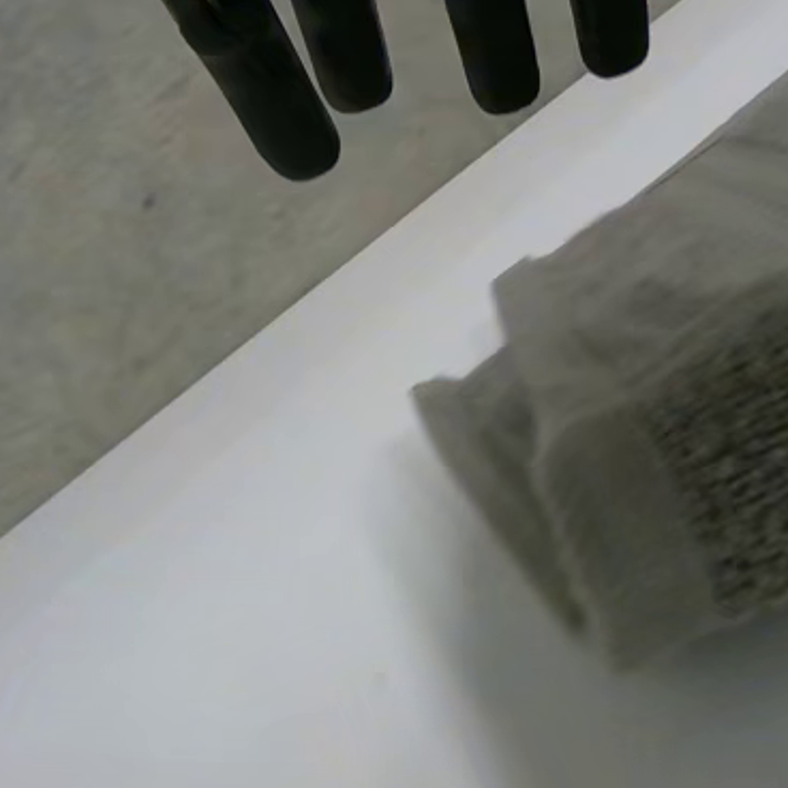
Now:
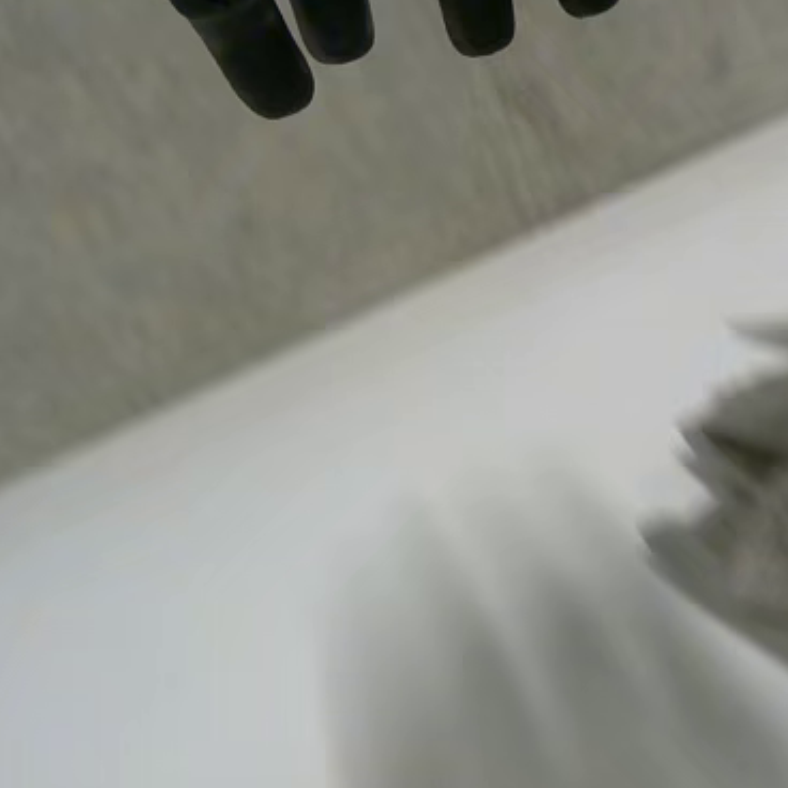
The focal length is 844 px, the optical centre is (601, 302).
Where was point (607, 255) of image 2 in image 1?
[605, 131]
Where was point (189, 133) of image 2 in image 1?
[44, 100]
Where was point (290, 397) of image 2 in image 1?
[262, 392]
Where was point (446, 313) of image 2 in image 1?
[427, 248]
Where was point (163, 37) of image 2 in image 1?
out of view
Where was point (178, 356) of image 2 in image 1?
[110, 382]
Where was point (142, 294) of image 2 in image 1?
[41, 317]
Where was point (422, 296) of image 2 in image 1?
[390, 240]
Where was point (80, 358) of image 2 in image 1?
out of view
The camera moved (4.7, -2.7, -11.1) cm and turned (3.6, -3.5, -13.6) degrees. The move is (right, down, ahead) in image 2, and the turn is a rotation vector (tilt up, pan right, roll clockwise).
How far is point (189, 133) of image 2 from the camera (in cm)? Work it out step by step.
Same point in image 1: (44, 100)
Lens distortion: small
Corrected for the turn = (44, 100) rotated by (-3.6, 3.5, 13.6) degrees = (176, 49)
Disparity in y = 49 - 133 = -84 px
Pixels from centre = 49 - 302 = -253 px
Depth = (focal length · move down - pixels from centre · move ahead) / disparity = (844 · (-2.7) - (-253) · (-11.1)) / (-84) = (-2278.8 - 2808.3) / (-84) = -5087.1 / (-84) = 60.6 cm
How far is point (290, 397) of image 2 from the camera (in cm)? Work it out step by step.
Same point in image 1: (262, 392)
Lens distortion: small
Corrected for the turn = (262, 392) rotated by (-3.6, 3.5, 13.6) degrees = (301, 368)
Disparity in y = 368 - 397 = -29 px
Pixels from centre = 368 - 302 = 66 px
Depth = (focal length · move down - pixels from centre · move ahead) / disparity = (844 · (-2.7) - 66 · (-11.1)) / (-29) = (-2278.8 - (-732.6)) / (-29) = -1546.2 / (-29) = 53.3 cm
